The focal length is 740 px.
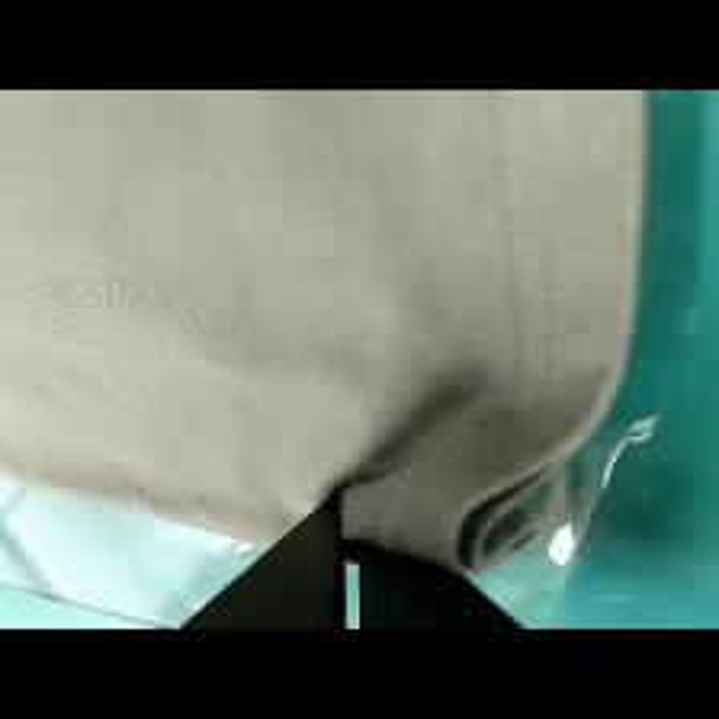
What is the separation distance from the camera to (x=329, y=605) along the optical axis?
12.0cm

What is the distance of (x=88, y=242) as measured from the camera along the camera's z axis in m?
0.153

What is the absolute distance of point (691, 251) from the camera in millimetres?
121

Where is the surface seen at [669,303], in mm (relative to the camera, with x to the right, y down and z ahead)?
(61, -17, 127)

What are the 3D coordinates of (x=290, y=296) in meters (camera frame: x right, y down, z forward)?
(-0.004, -0.021, 0.149)

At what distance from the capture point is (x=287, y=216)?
13.8 cm

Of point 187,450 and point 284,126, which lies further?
point 187,450

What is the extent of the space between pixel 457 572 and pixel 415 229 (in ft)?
0.202

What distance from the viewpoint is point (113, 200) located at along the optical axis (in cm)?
14.5

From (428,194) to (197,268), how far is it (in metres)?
0.049

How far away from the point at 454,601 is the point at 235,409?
0.076 metres

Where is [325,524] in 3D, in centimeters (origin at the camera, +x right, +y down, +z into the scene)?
(0.3, 2.5, 14.5)

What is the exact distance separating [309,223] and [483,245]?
0.032m

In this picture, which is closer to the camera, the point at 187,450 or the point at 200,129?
the point at 200,129

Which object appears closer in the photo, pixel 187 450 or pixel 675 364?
pixel 675 364

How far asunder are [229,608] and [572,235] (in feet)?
0.276

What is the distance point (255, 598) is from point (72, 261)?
8.6 cm

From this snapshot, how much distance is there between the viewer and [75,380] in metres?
0.179

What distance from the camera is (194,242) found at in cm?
14.6

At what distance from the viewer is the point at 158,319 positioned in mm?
161

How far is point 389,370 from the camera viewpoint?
5.93 inches
